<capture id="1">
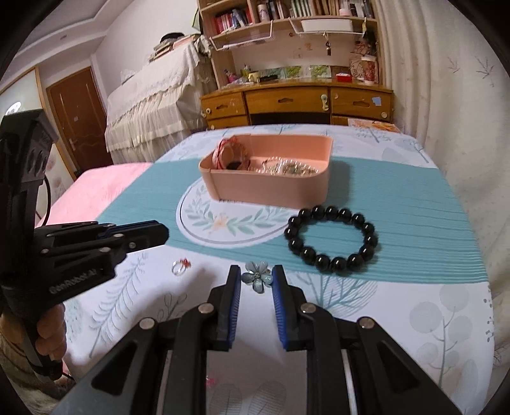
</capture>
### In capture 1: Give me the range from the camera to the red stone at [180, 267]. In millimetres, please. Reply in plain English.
It's about 198 mm away.

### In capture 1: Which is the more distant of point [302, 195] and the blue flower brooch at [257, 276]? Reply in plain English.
point [302, 195]

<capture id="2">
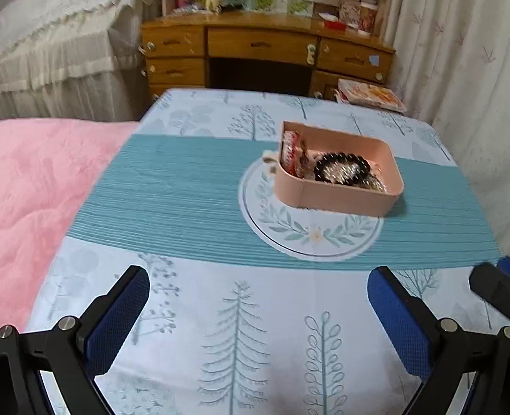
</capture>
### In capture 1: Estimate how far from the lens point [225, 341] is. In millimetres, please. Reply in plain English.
Roughly 66 mm.

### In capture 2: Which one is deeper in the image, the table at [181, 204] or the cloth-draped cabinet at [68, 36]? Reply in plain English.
The cloth-draped cabinet is the farther one.

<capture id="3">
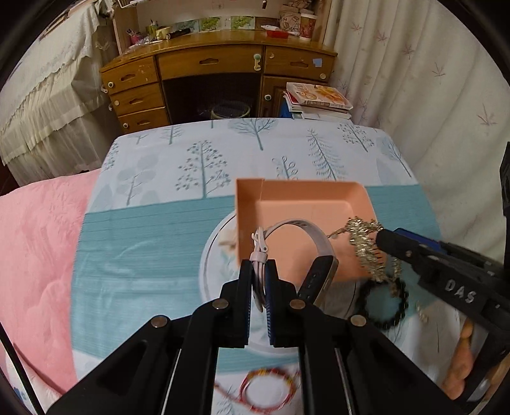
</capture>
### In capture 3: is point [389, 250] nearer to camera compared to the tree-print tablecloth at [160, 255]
Yes.

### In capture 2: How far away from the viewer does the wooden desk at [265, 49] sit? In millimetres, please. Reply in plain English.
Looks like 978 mm.

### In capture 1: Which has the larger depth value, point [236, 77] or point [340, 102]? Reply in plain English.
It would be point [236, 77].

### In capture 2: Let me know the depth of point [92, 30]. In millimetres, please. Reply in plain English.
The camera is 866 mm from point [92, 30].

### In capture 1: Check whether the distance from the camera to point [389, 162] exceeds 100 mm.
Yes.

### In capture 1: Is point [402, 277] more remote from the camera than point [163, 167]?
No.

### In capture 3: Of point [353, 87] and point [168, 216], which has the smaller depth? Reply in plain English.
Point [168, 216] sits closer.

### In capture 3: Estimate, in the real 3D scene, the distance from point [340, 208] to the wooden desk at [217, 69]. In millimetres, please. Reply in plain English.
That's roughly 857 mm.

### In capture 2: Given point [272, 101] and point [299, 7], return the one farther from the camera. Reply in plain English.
The more distant is point [299, 7].

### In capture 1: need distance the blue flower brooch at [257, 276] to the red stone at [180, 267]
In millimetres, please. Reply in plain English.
Just about 115 mm.

